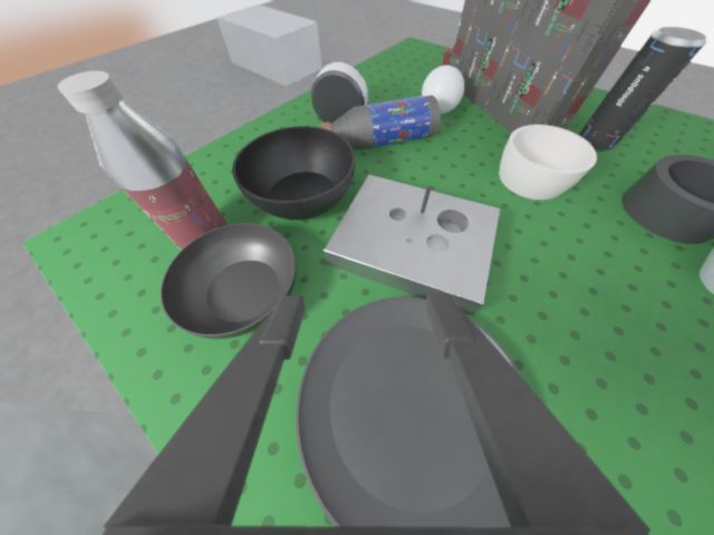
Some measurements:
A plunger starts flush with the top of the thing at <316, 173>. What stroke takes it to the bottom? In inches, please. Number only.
2.0
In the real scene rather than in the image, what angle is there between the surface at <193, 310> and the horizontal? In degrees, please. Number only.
39
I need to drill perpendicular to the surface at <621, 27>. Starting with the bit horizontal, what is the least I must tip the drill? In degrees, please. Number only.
0
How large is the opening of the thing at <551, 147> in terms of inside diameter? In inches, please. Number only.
3.6
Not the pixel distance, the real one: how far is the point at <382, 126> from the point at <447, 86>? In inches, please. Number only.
5.5
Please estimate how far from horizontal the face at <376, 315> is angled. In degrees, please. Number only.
27
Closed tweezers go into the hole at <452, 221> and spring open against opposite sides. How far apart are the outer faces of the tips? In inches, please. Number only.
1.4
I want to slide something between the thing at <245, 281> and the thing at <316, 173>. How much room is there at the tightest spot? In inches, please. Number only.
0.8
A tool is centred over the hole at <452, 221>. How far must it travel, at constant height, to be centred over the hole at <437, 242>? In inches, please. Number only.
1.5
